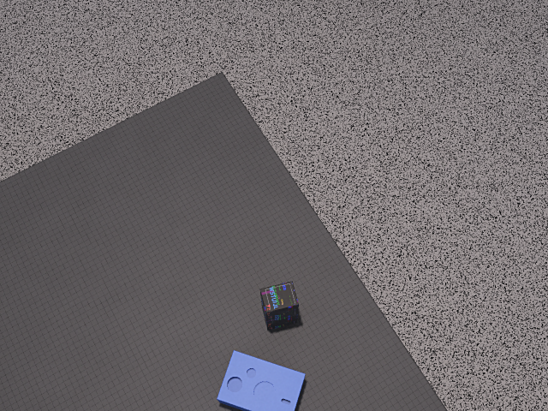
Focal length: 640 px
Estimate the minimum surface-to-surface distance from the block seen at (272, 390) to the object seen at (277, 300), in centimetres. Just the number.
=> 6
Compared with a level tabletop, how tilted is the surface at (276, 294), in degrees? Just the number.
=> 0
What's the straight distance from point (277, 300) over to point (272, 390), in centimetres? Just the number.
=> 15
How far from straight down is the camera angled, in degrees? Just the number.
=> 23
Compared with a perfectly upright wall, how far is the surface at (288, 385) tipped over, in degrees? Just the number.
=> 90
